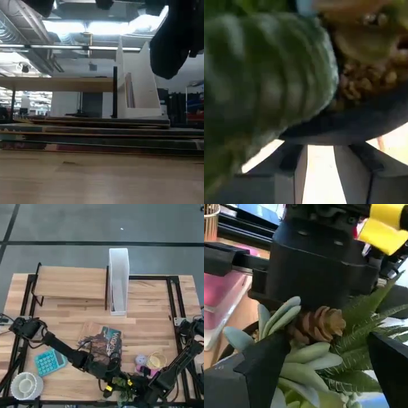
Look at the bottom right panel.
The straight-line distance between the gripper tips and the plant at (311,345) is 9 mm.
